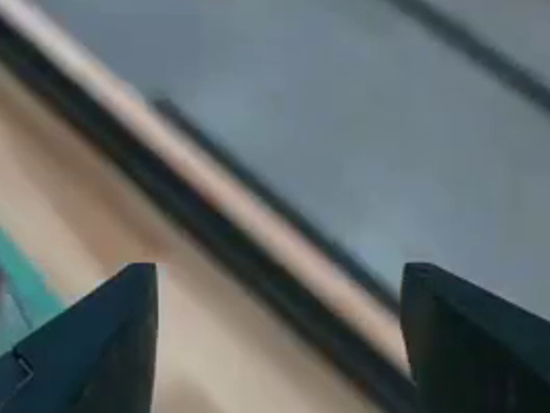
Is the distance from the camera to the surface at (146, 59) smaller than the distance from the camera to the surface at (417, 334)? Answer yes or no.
No.
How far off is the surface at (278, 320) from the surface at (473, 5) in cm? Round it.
Straight line: 157 centimeters.
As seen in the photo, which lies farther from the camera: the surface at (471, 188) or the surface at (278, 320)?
Farther: the surface at (471, 188)
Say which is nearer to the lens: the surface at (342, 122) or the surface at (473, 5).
Going with the surface at (342, 122).
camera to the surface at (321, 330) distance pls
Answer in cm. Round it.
Roughly 34 centimeters.
